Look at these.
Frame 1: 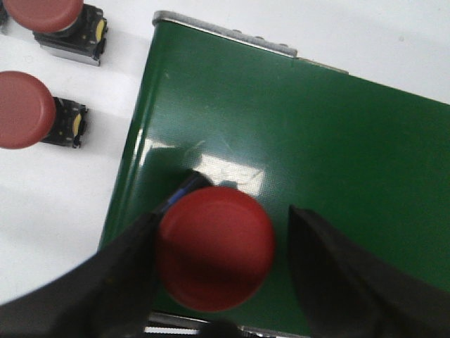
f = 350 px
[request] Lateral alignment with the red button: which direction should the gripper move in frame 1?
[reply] Left.
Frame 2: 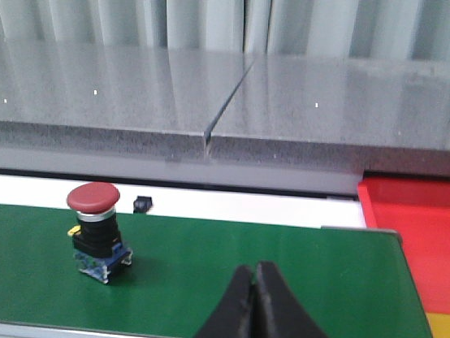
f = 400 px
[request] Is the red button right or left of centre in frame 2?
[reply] Left.
